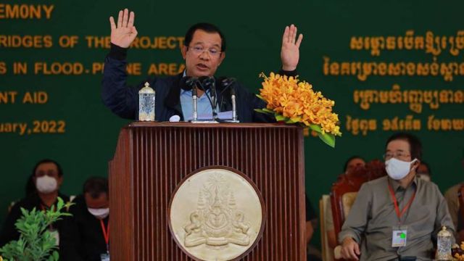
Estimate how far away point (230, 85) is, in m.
7.550
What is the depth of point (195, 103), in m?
7.145
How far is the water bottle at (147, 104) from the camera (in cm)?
702.1
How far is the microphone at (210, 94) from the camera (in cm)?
741.1
